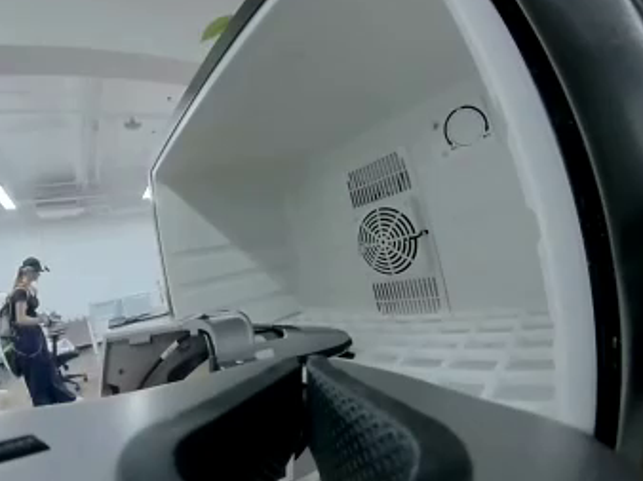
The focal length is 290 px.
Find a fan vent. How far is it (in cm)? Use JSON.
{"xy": [390, 236], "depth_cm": 32.0}
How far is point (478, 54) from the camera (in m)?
0.079
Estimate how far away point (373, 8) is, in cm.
15.2
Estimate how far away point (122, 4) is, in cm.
110.5
